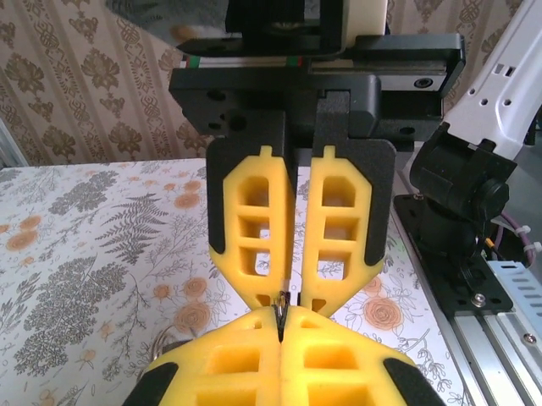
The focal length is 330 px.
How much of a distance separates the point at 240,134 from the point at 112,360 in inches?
12.31

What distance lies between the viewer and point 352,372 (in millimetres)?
60

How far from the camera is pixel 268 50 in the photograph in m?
0.11

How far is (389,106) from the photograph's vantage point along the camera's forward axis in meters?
0.12

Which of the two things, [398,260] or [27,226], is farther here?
[27,226]

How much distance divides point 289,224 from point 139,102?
0.60 metres

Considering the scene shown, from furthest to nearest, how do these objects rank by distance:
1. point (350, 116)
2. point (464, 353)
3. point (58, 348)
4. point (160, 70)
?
point (160, 70) > point (58, 348) > point (464, 353) > point (350, 116)

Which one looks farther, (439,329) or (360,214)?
(439,329)

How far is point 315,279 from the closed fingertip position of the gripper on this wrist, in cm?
2.1

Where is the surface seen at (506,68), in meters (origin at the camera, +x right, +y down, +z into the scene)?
(0.205, -0.119, 0.288)

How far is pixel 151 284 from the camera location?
1.291 ft

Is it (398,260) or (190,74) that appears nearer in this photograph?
(190,74)

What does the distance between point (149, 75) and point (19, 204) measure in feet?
1.02

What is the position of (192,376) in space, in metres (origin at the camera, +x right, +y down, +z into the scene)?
(-0.015, 0.032, 0.060)

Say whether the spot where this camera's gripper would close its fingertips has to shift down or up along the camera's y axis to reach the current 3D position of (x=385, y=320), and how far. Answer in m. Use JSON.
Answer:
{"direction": "down", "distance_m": 0.086}

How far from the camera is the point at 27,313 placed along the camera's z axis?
370 mm

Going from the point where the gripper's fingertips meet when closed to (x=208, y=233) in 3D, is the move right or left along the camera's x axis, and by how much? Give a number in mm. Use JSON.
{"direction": "left", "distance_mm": 24}

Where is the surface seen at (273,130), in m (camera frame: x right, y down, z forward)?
(0.000, -0.024, 0.109)

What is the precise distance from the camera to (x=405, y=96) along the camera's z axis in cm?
12.4

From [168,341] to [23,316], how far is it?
17.7 cm

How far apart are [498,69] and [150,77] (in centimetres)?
53.2

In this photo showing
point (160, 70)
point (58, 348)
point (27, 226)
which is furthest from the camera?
point (160, 70)

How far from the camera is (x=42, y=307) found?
1.232 feet

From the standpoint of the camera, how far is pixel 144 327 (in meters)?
0.35

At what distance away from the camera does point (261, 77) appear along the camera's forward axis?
109 mm

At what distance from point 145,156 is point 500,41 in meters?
0.63

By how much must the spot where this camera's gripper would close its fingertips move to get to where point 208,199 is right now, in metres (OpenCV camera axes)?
(-0.024, -0.036, 0.018)
